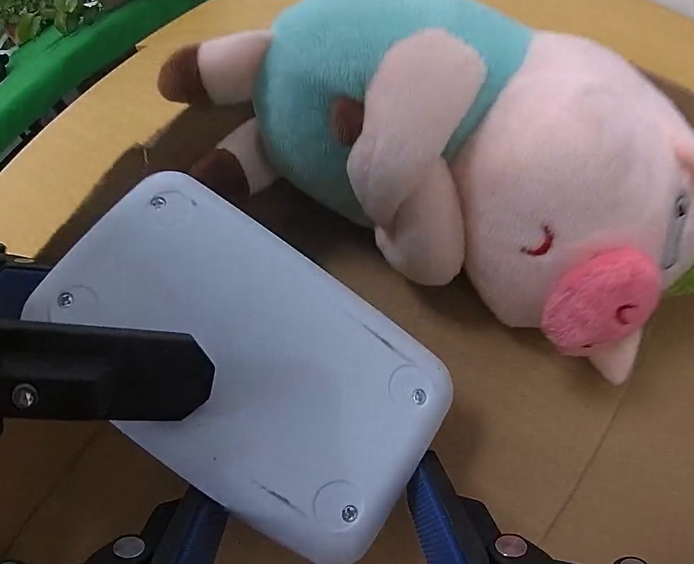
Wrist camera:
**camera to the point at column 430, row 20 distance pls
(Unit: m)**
Roughly 0.105 m

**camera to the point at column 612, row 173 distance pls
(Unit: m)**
Roughly 0.088 m

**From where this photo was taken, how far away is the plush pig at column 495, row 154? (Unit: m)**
Roughly 0.102 m

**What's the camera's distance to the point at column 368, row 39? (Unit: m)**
Roughly 0.109 m

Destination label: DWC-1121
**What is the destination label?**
DWC-1121

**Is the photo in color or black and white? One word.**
Color

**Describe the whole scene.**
A pink plush pig in a teal outfit lies on its side on a brown, cardboard-like surface. In front of it is a white rounded rectangular object with screws at its corners, with black and blue gripper parts around it. Some green leaves and a bright green edge show at the top left.

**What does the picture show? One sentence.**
A gripper's view of a white rectangular object with screws beside a plush pig on a brown surface.

